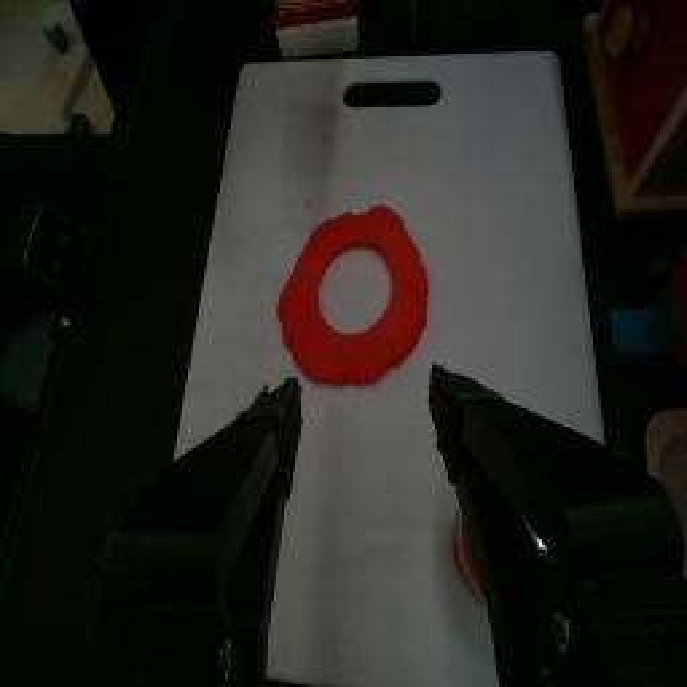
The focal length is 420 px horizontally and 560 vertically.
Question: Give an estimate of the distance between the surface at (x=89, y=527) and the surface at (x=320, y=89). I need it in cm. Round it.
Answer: 31 cm

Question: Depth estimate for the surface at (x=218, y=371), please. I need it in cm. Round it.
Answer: 29 cm

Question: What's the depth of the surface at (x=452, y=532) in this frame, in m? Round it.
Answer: 0.25 m

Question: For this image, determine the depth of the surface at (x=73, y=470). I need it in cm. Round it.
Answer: 28 cm

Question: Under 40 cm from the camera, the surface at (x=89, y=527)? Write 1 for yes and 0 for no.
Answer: 1

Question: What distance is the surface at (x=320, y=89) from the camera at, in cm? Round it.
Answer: 36 cm

